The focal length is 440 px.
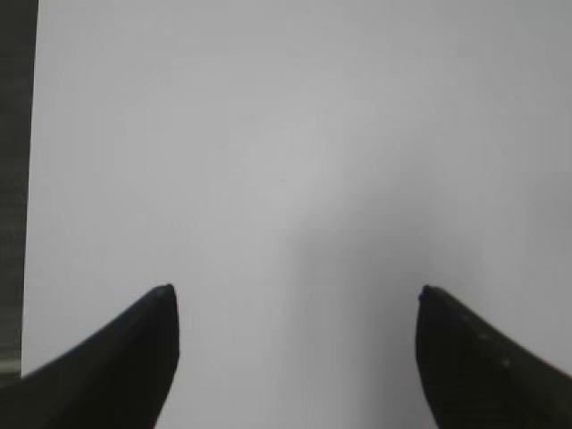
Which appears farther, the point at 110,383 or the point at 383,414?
the point at 383,414

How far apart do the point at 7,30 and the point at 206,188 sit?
109.8cm

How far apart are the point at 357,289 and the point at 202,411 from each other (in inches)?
6.62

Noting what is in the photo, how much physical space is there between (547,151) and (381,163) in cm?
12.6

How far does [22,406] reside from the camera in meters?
0.067

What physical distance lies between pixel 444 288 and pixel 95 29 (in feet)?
1.234

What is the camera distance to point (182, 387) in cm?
37.8

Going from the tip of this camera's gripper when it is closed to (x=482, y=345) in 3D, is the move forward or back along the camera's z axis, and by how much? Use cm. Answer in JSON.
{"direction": "back", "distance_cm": 3.4}

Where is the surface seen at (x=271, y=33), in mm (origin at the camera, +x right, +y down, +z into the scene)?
(-15, -144, 376)

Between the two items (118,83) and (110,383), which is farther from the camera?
(118,83)

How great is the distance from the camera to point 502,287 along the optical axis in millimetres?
345

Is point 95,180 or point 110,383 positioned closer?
point 110,383

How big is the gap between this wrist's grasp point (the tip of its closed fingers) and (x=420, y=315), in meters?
0.033

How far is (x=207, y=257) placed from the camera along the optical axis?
14.87 inches

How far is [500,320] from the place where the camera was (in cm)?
34.4

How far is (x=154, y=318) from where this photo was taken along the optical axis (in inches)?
4.01

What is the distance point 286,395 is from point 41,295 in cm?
23.6

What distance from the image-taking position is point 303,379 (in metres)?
0.364

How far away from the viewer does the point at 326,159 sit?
366mm

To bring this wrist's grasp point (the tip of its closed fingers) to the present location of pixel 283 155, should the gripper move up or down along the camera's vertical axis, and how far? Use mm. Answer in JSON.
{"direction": "up", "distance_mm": 72}

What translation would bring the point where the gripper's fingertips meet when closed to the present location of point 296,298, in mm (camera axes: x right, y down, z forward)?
(4, 48, 246)

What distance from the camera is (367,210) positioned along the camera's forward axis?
0.360m

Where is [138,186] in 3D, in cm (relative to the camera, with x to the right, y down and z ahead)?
(-13.2, -1.4, 38.8)

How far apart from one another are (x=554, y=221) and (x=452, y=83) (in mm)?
133

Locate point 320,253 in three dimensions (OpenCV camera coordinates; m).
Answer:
(0.026, 0.043, 0.365)
